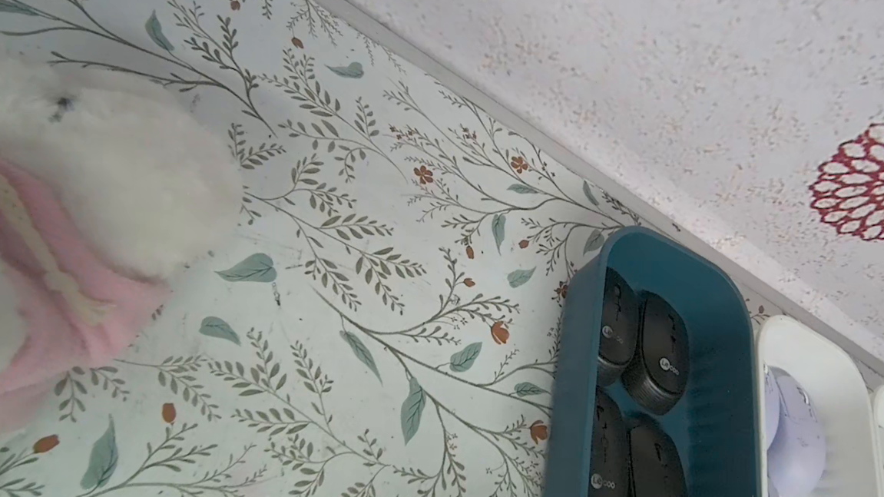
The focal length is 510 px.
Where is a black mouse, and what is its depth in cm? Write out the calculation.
Position in the image: (657, 372)
Edges: (647, 408), (673, 308)
Size in the image = √((673 − 647)² + (408 − 308)²) = 103 px
True size ≈ 9.0 cm
Depth = focal length × true size / size in the image = 510 × 9.0 / 103 = 44.6 cm
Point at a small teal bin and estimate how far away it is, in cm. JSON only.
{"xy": [709, 424], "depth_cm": 43.5}
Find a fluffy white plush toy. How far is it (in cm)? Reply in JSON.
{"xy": [8, 229], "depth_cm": 18.1}
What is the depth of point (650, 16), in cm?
39.6
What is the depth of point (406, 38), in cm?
45.2
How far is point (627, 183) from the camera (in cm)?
51.1
